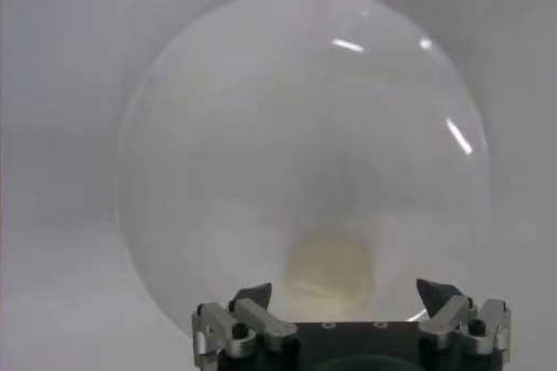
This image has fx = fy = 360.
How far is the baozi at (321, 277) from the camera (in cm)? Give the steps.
Actual size ~ 7.9 cm
Endpoints: (287, 277), (373, 277)
Apparent size = 373 - 287 = 86 px
Distance from the camera = focal length * actual size / apparent size = 360 * 7.9 / 86 = 33.1 cm
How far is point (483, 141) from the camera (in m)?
0.323
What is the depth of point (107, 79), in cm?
26.7
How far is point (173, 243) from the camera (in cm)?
28.2
